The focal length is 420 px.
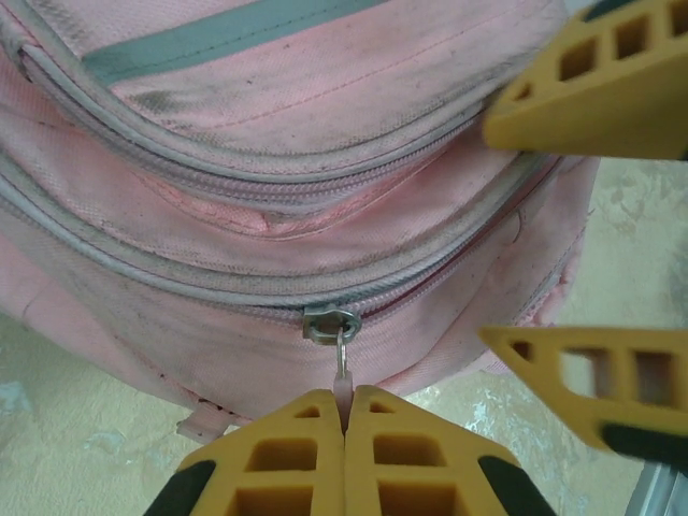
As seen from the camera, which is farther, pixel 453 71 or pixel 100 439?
pixel 100 439

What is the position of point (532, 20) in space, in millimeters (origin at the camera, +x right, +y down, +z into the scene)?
(48, -58, 103)

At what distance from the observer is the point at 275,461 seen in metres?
0.073

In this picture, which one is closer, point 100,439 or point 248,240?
point 248,240

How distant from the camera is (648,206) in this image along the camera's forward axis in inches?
13.81

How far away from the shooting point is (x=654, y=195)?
35.7 cm

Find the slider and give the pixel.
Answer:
[327, 320]

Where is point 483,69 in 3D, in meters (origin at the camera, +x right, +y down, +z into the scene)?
(0.034, -0.045, 0.099)

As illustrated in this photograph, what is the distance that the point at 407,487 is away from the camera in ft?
0.195

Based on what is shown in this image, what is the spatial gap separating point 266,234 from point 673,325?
14.24 inches

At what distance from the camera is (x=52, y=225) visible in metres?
0.095

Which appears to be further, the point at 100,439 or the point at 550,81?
the point at 100,439

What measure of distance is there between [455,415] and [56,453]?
0.193 metres

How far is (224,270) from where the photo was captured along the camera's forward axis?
104 mm

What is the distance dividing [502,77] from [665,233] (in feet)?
1.129

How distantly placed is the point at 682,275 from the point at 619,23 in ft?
1.156

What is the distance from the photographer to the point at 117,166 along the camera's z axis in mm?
100

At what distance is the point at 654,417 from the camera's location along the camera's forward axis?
0.071 meters
